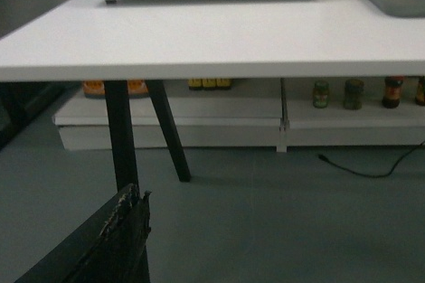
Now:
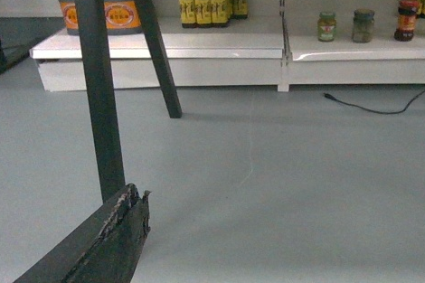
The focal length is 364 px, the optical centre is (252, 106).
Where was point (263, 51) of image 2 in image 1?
[264, 120]
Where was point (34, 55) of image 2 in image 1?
[56, 122]
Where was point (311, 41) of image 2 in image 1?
[307, 106]
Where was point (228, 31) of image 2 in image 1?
[231, 94]
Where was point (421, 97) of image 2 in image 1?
[407, 158]
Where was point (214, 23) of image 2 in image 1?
[218, 86]
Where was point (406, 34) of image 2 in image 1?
[392, 103]
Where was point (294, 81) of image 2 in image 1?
[291, 143]
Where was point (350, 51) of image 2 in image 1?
[342, 120]
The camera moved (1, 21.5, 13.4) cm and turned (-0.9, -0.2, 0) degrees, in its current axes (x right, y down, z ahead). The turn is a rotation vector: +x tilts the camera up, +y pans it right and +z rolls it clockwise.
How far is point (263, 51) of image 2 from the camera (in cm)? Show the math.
Match in image 1: (264, 120)
Lens distortion: small
With the camera's turn undone = (264, 120) rotated by (0.9, 0.2, 0) degrees = (265, 114)
Shift in y = 114 - 51 = 63 px
Pixels from centre = 114 - 106 = 8 px
Depth = (focal length · move down - pixels from centre · move ahead) / shift = (364 · 21.5 - 8 · 13.4) / 63 = (7826 - 107.2) / 63 = 7718.8 / 63 = 122.5 cm
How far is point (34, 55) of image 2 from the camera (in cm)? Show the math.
Match in image 1: (56, 122)
Lens distortion: small
With the camera's turn undone = (56, 122) rotated by (0.9, 0.2, 0) degrees = (58, 116)
Shift in y = 116 - 55 = 61 px
Pixels from centre = 116 - 106 = 10 px
Depth = (focal length · move down - pixels from centre · move ahead) / shift = (364 · 21.5 - 10 · 13.4) / 61 = (7826 - 134) / 61 = 7692 / 61 = 126.1 cm
